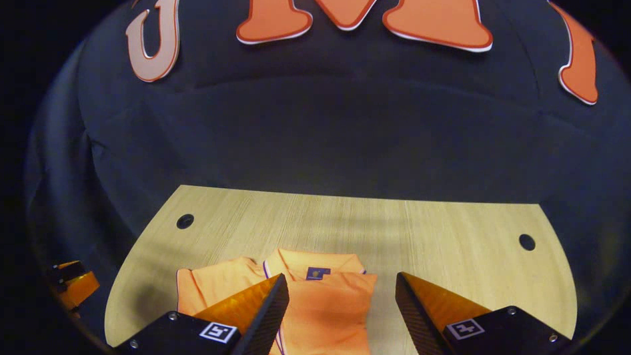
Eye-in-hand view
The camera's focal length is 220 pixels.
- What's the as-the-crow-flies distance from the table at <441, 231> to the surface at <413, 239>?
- 2.8 inches
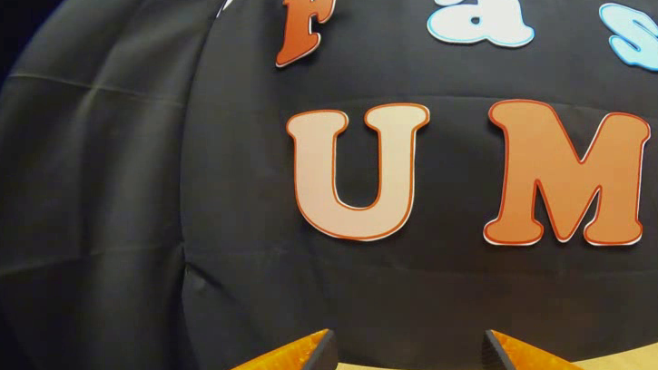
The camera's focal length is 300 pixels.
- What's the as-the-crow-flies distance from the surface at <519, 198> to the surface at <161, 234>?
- 32.9 inches
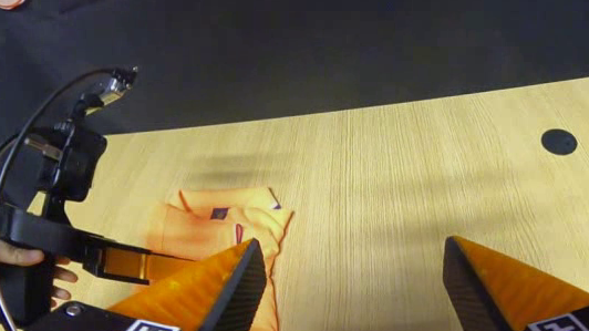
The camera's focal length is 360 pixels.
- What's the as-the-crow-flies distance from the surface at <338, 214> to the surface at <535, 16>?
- 15.6 inches
